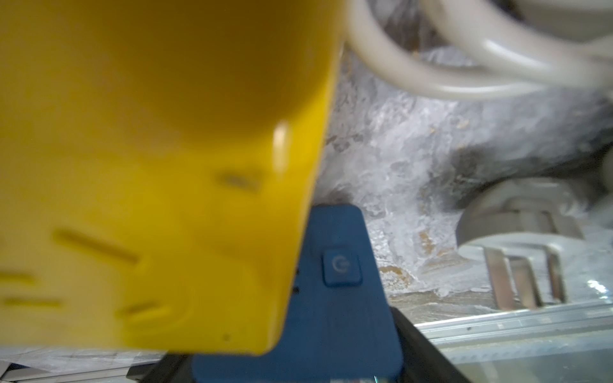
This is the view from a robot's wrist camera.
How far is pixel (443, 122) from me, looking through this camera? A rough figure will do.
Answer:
About 8 centimetres.
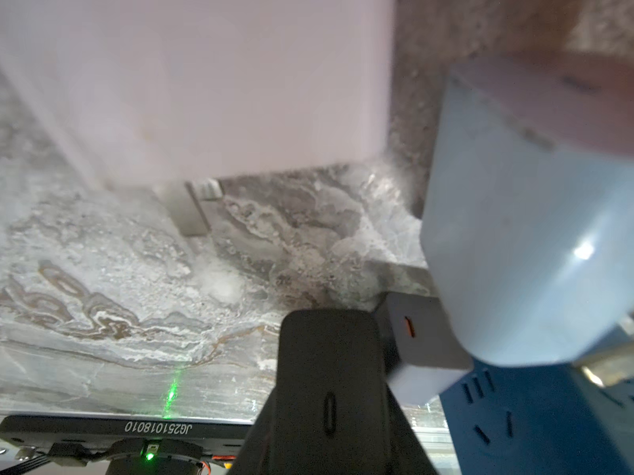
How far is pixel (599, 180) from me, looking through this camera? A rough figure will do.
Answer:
About 3 centimetres.
